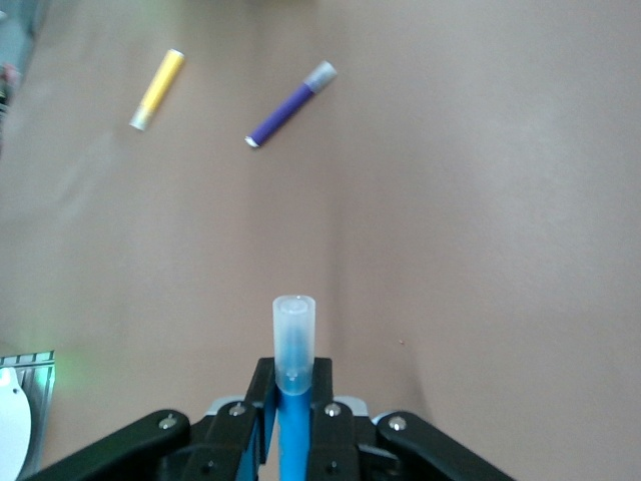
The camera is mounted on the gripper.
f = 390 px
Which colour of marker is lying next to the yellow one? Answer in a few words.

The purple one

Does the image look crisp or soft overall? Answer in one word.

Soft

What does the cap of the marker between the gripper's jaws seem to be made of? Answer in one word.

Plastic

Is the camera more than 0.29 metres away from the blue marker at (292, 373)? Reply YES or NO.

NO.

